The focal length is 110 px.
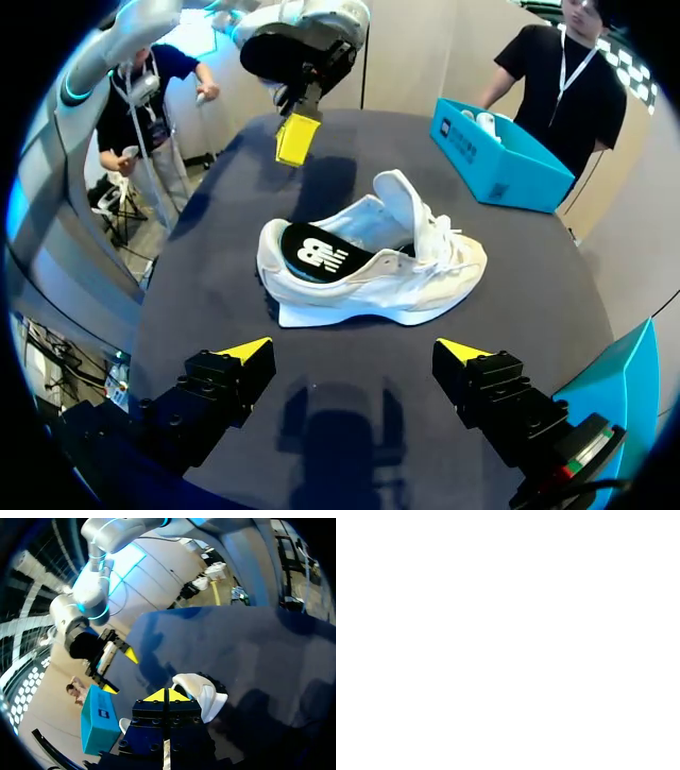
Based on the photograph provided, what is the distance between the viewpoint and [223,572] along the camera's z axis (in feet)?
4.979

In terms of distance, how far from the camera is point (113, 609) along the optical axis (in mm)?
1861

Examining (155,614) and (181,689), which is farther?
(155,614)

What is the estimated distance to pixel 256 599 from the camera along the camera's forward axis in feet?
1.439

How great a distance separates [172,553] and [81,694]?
3.397 m

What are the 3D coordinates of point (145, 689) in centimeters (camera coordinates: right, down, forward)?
(-8.2, 16.6, 39.9)

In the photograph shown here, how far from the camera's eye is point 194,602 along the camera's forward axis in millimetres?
1944

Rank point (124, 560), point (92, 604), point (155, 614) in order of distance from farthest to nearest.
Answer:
point (124, 560) > point (155, 614) > point (92, 604)

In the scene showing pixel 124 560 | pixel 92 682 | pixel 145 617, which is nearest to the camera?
pixel 145 617

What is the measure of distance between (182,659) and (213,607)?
227mm

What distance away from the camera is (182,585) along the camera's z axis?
223.3 centimetres

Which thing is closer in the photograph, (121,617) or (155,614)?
(155,614)

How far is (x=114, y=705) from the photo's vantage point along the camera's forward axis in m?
0.503

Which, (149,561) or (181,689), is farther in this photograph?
(149,561)

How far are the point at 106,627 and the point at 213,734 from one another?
2.214m

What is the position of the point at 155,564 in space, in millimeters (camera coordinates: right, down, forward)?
(-233, -1678, 1825)

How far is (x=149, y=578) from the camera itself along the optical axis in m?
1.901

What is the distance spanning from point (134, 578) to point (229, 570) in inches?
73.99

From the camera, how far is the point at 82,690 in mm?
1481

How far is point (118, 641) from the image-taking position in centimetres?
23.2

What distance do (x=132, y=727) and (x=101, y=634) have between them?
8.82 inches

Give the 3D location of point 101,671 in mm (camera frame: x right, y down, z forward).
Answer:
(-1124, 424, 1624)

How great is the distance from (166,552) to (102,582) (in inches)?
88.24
